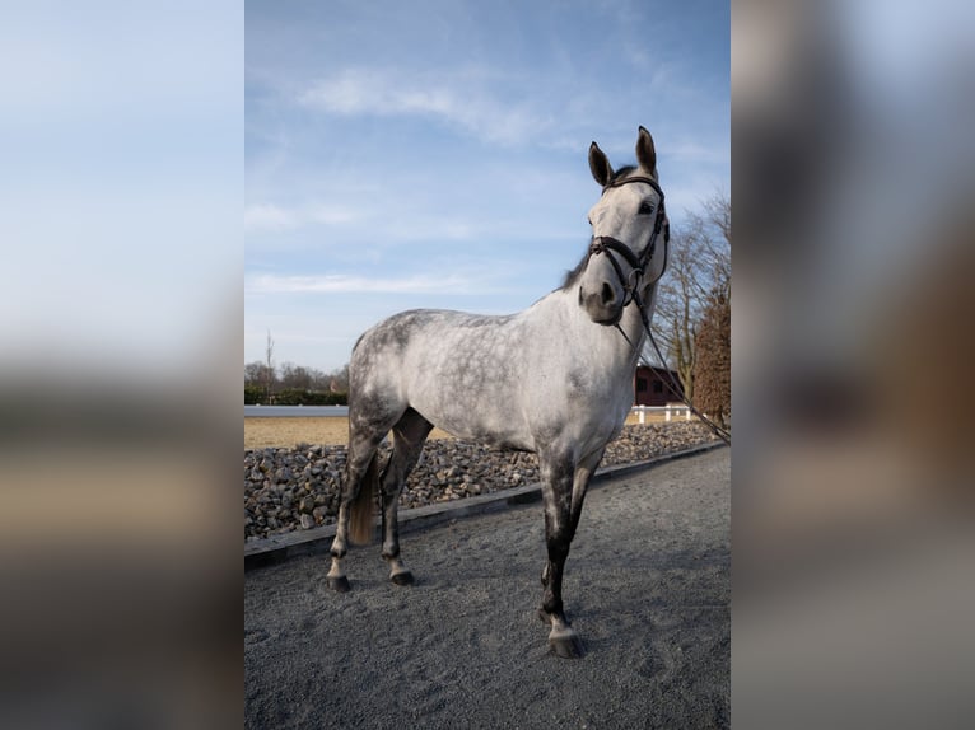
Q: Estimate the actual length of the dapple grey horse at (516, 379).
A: 8.2 ft
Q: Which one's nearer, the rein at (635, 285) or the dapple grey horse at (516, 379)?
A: the rein
